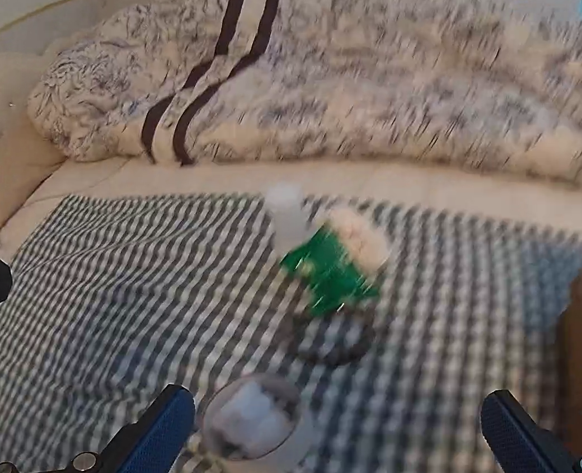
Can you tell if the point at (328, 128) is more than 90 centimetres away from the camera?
No
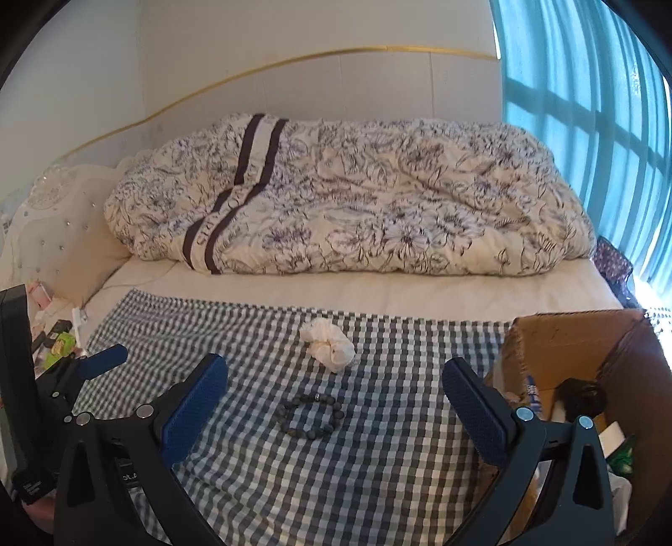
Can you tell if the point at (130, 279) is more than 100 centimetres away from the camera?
No
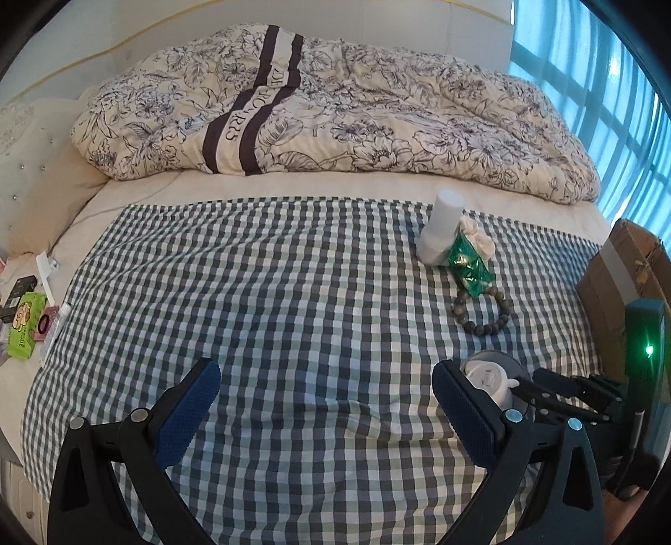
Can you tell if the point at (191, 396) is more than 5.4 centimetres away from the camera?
Yes
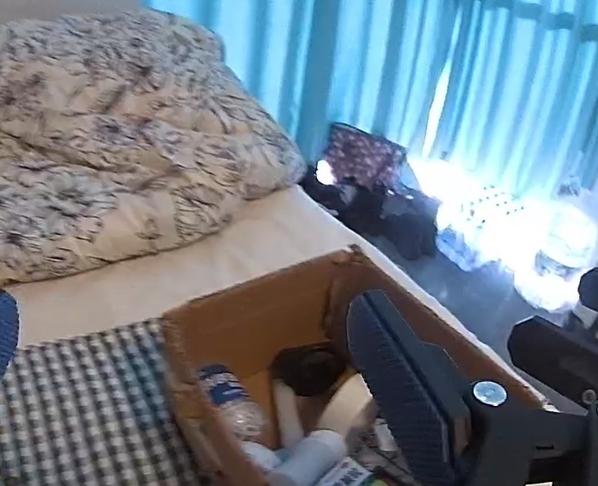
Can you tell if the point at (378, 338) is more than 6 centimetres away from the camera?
Yes
